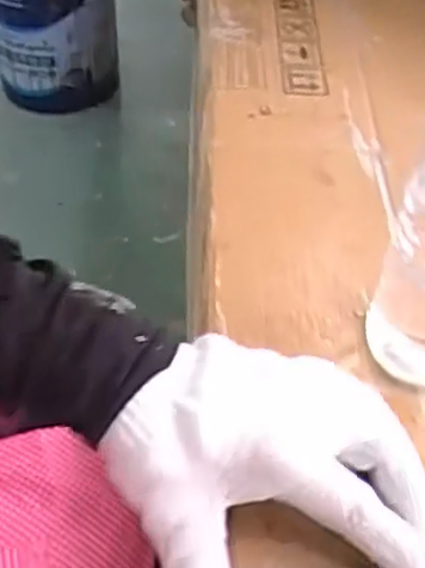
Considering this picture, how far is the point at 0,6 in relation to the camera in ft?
4.70

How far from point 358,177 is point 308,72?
10.1cm

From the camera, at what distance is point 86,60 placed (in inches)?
58.41

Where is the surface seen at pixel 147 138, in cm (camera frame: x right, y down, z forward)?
(-13.3, -30.0, 160.2)

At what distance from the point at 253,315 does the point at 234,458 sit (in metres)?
0.12

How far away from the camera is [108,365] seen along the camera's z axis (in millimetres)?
319

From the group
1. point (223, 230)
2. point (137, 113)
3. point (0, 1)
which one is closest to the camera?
point (223, 230)

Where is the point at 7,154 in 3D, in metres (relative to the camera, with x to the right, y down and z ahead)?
(-0.432, -0.274, 1.660)

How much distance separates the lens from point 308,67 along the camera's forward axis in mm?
561

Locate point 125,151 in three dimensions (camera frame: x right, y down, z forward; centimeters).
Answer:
(-17.8, -27.4, 161.2)

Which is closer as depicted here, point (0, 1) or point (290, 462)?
point (290, 462)

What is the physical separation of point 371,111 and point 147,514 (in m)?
0.33

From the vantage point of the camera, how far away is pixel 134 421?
322 mm

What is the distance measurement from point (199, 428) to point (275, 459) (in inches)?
1.30

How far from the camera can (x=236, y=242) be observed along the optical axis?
47.1 centimetres

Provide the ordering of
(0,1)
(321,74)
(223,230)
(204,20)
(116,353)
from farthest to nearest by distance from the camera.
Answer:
(0,1) > (204,20) > (321,74) > (223,230) > (116,353)

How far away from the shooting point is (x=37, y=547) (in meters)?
0.41

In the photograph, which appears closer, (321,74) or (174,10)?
(321,74)

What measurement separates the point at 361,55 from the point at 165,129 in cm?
105.4

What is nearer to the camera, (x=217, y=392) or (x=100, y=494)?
(x=217, y=392)

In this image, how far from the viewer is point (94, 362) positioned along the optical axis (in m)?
0.32

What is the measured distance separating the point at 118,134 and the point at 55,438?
1.24 metres

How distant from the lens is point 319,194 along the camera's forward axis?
499 millimetres
